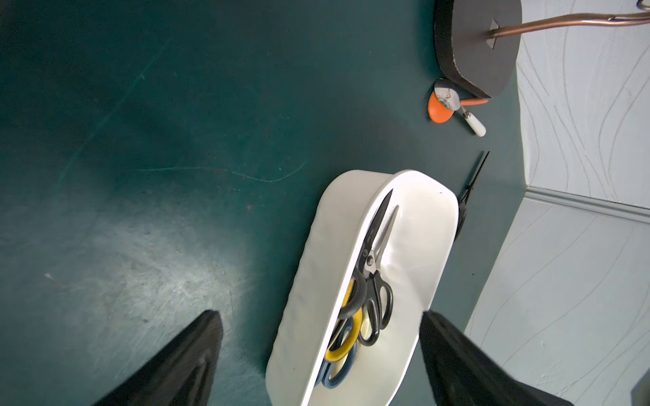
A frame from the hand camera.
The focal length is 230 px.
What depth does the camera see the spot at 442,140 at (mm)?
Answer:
303 mm
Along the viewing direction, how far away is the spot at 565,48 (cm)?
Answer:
36.1 cm
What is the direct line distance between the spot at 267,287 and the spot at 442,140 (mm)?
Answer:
274 mm
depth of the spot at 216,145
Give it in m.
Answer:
0.139 m
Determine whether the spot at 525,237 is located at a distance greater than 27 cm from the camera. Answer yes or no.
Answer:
Yes
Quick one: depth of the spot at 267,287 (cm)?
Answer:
18.9 cm
